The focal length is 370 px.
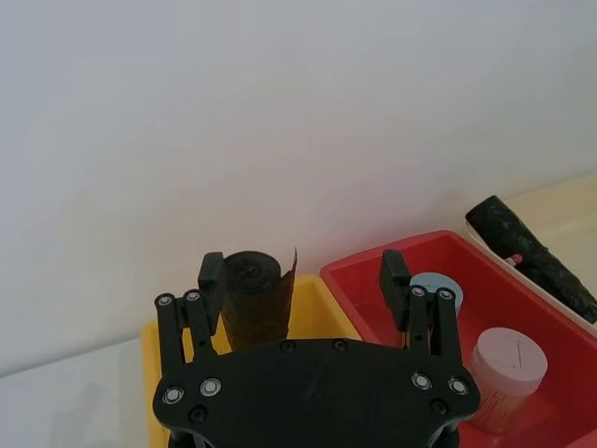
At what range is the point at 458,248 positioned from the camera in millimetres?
458

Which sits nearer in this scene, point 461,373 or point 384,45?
point 461,373

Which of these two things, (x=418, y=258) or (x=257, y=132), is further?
(x=418, y=258)

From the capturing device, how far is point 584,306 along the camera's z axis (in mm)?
368

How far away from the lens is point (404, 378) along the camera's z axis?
0.111 m

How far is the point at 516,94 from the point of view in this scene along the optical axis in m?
0.446

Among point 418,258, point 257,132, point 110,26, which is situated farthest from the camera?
point 418,258

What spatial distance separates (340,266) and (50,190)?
0.293 m

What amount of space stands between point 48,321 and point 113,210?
145mm

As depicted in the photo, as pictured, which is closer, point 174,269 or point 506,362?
point 506,362

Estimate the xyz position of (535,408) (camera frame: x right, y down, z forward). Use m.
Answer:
(0.230, 0.176, 0.350)

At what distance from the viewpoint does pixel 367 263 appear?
17.13 inches

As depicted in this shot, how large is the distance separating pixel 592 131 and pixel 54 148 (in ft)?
2.252

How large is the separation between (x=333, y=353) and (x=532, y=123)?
50.2 cm

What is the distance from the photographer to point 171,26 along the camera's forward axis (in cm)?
27.3

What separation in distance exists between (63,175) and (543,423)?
482 mm

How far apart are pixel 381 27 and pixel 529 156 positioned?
0.317 meters

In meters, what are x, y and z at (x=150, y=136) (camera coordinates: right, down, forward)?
(-0.124, -0.075, 0.310)

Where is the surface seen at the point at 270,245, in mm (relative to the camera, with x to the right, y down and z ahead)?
(-32, 23, 422)

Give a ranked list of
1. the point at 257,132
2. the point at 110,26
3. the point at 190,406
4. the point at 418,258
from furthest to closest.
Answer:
the point at 418,258 → the point at 257,132 → the point at 110,26 → the point at 190,406

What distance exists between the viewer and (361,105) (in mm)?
368

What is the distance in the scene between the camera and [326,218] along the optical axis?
16.68 inches

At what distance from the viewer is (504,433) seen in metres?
0.330
